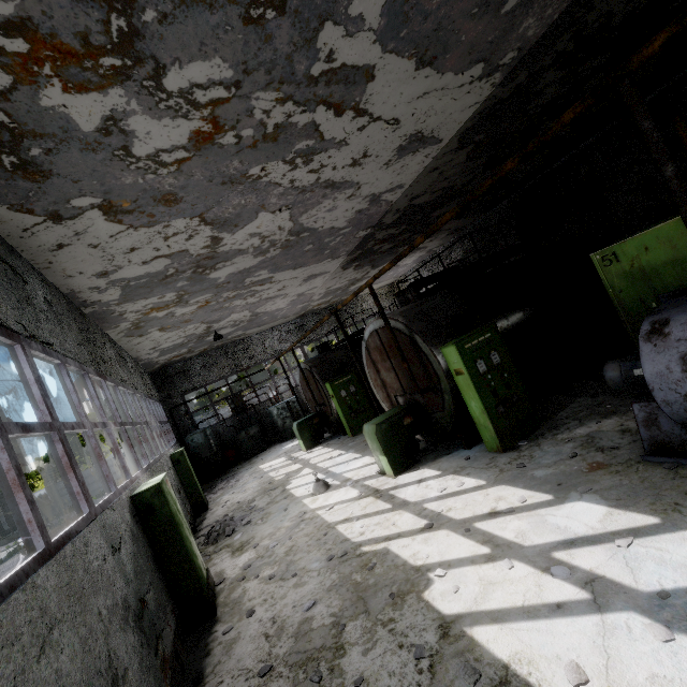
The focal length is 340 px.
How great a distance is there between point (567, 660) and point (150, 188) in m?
7.68

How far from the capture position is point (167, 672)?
431 cm

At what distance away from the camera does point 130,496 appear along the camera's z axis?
5.82 meters

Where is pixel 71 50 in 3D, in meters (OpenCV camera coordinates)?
(-2.62, -2.81, 3.30)

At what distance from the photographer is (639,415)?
505 centimetres

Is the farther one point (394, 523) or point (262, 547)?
point (262, 547)

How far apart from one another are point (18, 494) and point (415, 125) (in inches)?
330

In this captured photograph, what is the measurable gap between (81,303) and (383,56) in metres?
8.23

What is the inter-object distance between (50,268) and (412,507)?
8.16 meters

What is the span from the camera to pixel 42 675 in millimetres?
2287

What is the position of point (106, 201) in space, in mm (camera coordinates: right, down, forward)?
(-3717, -2234, 5395)

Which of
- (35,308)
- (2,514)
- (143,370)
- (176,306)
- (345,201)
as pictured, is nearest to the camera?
(35,308)

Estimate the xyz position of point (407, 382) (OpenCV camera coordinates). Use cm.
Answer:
(167, 103, 901)

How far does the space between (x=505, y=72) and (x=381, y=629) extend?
951cm

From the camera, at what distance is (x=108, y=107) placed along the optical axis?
3.99 m

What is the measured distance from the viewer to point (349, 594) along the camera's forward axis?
4953 millimetres

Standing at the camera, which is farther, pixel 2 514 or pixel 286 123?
pixel 2 514

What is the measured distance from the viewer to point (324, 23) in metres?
4.15

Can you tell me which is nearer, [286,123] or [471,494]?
[286,123]

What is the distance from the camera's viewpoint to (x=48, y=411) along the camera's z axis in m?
4.26

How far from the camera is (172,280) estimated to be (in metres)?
9.23

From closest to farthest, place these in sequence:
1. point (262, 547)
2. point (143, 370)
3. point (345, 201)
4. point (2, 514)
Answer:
point (262, 547) → point (345, 201) → point (143, 370) → point (2, 514)

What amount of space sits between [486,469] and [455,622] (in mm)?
3363
